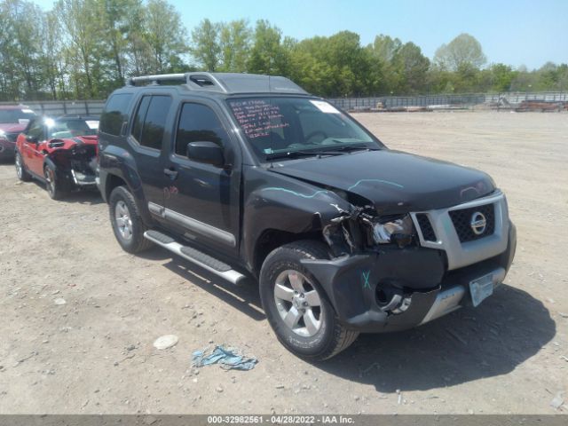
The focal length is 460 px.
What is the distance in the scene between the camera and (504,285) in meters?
4.67

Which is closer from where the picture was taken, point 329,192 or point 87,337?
point 329,192

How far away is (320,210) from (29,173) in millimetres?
9851

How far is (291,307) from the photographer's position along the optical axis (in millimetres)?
3562

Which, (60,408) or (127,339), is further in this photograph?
(127,339)

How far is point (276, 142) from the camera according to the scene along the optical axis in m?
4.17

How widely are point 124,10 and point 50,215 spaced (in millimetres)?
55653

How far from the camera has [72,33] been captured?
51438 millimetres

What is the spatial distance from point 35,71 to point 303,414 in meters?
60.0

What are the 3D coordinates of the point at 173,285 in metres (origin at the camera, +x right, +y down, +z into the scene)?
(-1.20, 0.78, 5.00)

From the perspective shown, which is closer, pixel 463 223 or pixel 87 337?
pixel 463 223

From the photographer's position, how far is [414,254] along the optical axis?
3062mm

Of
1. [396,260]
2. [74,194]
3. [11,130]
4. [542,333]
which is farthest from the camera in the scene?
[11,130]

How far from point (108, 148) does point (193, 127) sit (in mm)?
1968

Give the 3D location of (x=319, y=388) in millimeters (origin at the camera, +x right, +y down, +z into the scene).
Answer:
(251, 1222, 3221)

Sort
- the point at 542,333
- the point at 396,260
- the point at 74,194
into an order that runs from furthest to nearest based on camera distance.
the point at 74,194
the point at 542,333
the point at 396,260

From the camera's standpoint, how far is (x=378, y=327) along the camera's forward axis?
9.89ft

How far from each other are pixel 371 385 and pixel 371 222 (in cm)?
116

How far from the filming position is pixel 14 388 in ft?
10.9

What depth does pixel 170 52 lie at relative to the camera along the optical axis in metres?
59.5

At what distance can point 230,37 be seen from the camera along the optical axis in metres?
65.9

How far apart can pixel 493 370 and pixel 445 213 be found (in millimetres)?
1212

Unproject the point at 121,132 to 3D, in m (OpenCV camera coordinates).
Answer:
(-2.02, -1.00, 5.73)
